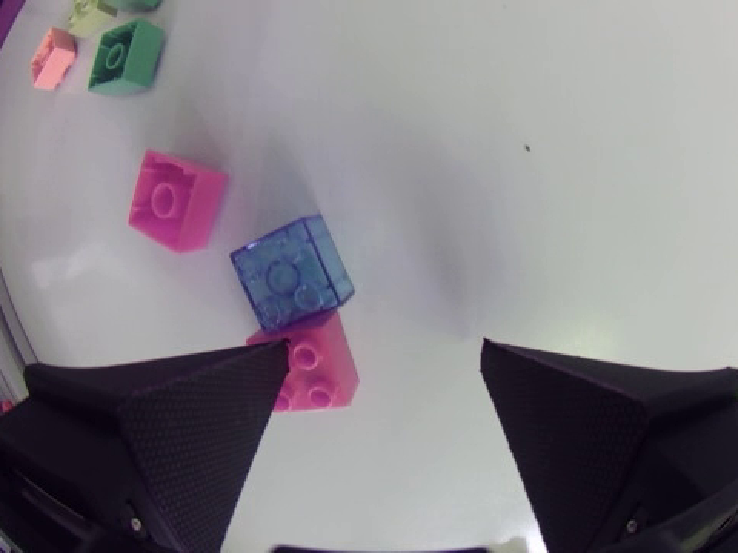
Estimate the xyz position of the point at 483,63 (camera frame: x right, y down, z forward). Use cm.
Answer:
(4.0, -7.6, 10.3)

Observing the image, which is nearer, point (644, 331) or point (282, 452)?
point (644, 331)

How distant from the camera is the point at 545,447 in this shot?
0.071 meters

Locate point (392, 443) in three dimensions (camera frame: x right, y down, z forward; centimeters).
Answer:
(0.9, 7.2, 14.0)

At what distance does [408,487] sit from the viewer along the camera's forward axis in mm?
144

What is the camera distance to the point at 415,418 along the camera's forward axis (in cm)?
13.5

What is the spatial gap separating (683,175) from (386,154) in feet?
0.408

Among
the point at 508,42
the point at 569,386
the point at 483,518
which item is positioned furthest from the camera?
the point at 483,518

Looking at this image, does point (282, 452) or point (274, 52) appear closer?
point (274, 52)

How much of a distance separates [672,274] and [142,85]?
0.246 metres

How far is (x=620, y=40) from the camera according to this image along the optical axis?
0.292ft

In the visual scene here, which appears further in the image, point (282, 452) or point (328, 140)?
point (282, 452)

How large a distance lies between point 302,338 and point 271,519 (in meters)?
0.143

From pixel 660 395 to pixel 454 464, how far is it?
0.377 ft

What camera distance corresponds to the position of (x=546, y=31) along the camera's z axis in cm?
9.5

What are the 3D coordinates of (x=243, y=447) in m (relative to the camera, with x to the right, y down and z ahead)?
(-0.034, 0.047, 0.083)

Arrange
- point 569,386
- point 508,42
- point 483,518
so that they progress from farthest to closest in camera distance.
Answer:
point 483,518, point 508,42, point 569,386

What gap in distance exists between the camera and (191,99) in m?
0.124

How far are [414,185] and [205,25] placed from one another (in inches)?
4.84

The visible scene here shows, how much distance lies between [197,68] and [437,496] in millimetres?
226

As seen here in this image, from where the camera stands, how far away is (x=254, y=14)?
0.367 ft

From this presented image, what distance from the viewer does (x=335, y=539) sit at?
16.2 cm

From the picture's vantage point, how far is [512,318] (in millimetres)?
120
